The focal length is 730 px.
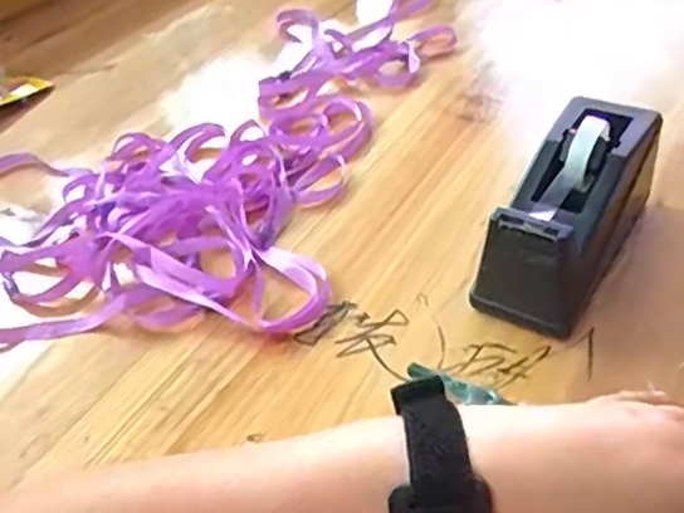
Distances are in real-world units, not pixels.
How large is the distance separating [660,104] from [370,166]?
0.804 feet

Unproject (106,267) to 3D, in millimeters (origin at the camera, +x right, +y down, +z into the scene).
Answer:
(-156, 7, 485)

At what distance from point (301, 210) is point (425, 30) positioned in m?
0.297

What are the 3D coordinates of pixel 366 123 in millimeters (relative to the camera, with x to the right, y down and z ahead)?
(20, -108, 597)

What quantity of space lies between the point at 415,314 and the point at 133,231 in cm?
20.1

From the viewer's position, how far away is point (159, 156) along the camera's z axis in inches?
22.73

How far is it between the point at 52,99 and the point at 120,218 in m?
0.269

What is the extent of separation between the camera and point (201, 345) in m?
0.434

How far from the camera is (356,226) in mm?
502

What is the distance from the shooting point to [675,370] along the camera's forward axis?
0.389 meters

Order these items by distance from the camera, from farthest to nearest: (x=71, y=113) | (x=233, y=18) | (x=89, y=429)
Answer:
(x=233, y=18), (x=71, y=113), (x=89, y=429)

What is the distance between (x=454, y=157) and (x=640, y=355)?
21.6cm

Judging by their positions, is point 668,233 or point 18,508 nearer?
point 18,508

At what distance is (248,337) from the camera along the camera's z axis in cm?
43.3

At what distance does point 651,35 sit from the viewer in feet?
2.236

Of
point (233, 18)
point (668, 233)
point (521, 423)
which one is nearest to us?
point (521, 423)

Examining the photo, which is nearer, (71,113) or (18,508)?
(18,508)

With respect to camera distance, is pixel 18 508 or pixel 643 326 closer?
pixel 18 508

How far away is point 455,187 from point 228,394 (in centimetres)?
22.5

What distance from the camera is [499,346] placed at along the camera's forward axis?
0.407 m

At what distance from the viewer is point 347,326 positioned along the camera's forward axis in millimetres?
431

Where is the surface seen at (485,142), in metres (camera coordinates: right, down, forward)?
(0.110, -0.087, 0.563)

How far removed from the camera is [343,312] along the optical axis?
17.24 inches
